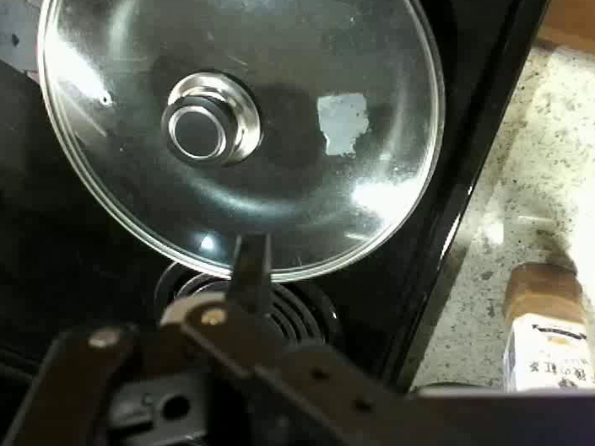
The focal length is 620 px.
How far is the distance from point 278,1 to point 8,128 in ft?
1.009

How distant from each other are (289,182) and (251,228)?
0.050 meters

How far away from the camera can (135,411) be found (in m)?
0.109

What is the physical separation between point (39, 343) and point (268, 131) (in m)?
0.398

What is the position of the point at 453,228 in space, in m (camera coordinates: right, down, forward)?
(0.126, 0.004, 0.495)

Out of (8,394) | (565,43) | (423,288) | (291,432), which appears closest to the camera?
(291,432)

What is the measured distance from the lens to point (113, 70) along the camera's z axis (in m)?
0.466

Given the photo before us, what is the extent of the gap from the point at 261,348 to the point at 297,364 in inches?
0.51

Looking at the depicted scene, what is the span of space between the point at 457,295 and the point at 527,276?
0.242 ft

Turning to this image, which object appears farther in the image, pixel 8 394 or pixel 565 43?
pixel 8 394

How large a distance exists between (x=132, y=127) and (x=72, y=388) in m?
0.415

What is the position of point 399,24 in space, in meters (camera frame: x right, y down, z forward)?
(0.070, -0.136, 0.414)

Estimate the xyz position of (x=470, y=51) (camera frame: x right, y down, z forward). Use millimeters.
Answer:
(127, -126, 445)

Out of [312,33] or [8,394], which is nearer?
[312,33]

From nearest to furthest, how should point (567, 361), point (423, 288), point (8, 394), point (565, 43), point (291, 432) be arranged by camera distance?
point (291, 432), point (567, 361), point (565, 43), point (423, 288), point (8, 394)

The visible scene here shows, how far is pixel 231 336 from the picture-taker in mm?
112

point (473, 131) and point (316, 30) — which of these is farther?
point (473, 131)

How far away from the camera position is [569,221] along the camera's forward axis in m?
0.499

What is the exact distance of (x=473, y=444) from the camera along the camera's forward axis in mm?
76

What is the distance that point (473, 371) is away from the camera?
599 millimetres

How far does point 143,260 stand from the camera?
602 mm

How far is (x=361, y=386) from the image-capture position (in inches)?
3.57

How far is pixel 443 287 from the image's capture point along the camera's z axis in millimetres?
566
